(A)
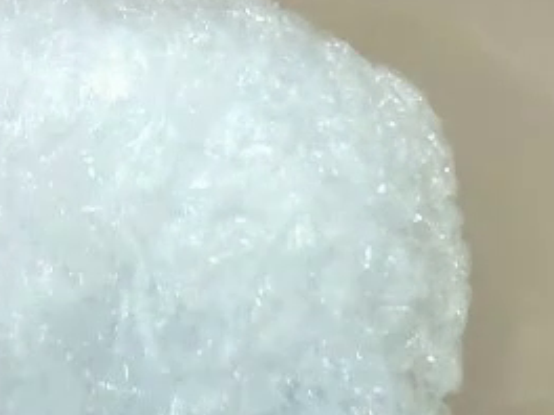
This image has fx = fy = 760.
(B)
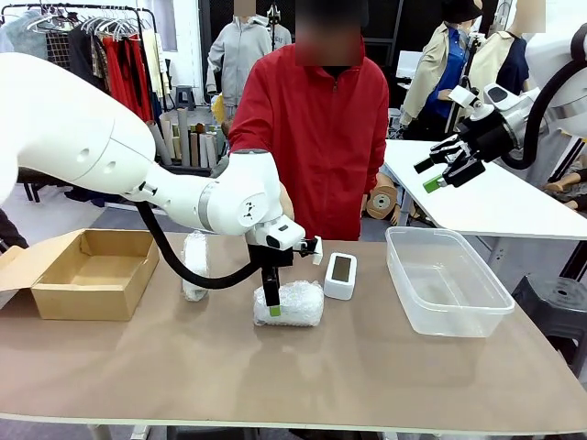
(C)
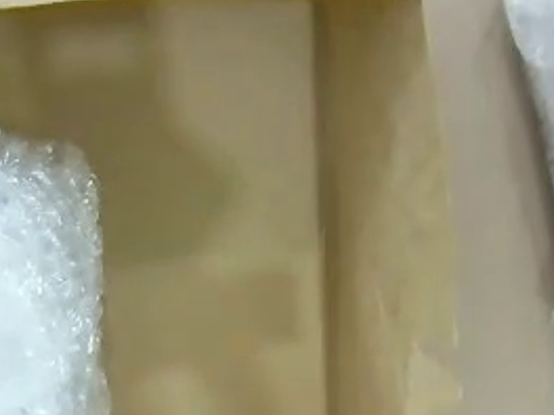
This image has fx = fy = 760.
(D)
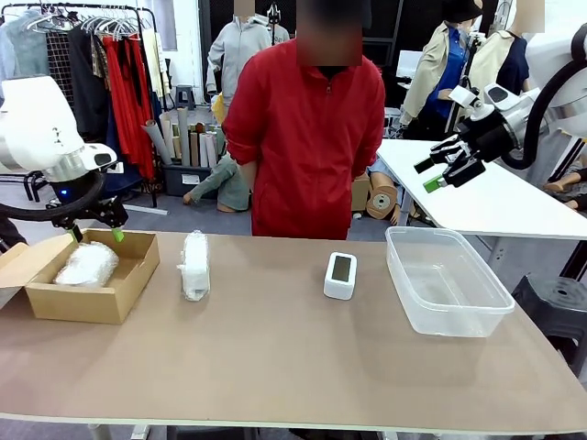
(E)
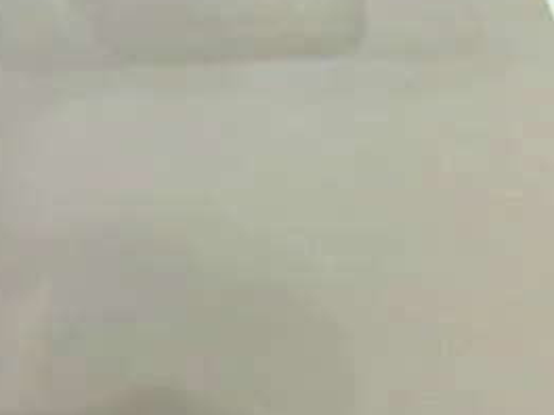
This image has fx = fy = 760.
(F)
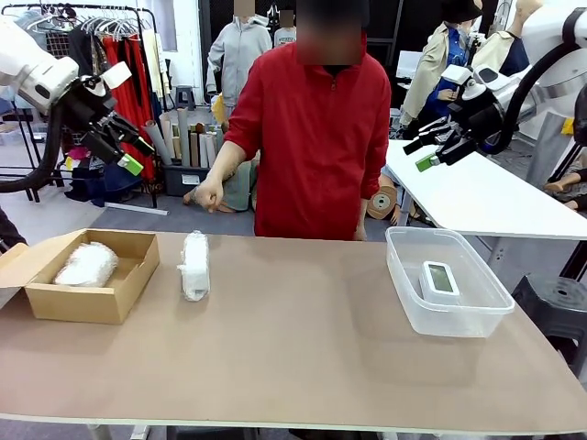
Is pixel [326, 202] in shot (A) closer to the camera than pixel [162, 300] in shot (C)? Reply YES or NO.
YES
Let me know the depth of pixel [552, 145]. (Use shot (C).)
11.1 inches
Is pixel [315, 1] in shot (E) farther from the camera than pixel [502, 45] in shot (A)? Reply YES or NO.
YES
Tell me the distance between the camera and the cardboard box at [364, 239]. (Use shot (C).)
9.6 inches
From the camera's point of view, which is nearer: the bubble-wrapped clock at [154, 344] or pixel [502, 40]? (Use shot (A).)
The bubble-wrapped clock at [154, 344]
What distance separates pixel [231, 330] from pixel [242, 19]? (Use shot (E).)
11.9 inches
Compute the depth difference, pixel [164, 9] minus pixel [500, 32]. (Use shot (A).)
-2.8 inches
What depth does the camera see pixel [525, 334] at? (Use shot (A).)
7.4 inches
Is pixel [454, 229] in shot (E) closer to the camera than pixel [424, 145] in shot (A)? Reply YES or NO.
NO
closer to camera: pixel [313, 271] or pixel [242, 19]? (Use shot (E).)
Pixel [313, 271]
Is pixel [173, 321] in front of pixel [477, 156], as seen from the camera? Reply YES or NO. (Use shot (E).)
YES
